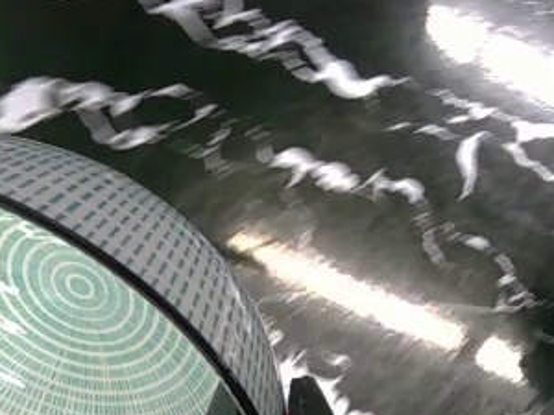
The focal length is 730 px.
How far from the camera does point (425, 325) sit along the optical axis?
0.279m

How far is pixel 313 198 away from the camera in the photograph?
0.266 m

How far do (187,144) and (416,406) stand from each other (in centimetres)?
14.1

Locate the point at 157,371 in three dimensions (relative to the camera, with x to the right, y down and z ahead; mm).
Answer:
(-27, 38, 162)

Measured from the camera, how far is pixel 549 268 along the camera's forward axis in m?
0.264

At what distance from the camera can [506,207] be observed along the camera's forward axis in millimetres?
258

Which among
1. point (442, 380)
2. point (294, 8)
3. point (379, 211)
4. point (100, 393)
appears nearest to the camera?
point (100, 393)

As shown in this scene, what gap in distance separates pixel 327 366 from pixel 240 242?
0.063 meters

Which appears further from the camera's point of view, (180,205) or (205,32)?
(180,205)

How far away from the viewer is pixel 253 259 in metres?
0.277

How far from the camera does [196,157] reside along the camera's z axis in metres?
0.266

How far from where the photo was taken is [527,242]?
0.858ft

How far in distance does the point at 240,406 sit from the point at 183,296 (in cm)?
1.9

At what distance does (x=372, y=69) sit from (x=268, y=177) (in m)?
0.052

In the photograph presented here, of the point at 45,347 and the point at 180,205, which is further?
the point at 180,205

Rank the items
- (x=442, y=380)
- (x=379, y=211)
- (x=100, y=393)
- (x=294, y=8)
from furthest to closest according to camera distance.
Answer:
1. (x=442, y=380)
2. (x=379, y=211)
3. (x=294, y=8)
4. (x=100, y=393)

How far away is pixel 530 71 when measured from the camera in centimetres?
24.1

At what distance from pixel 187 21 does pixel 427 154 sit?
3.64 inches

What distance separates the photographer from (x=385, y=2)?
23.9 centimetres

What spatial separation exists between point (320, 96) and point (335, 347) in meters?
0.100

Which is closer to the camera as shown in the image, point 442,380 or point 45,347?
point 45,347

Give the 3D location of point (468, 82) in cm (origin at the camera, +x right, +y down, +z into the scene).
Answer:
(6.3, -4.1, 24.5)

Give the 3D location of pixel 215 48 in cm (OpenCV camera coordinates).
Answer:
(-2.1, -5.3, 25.1)
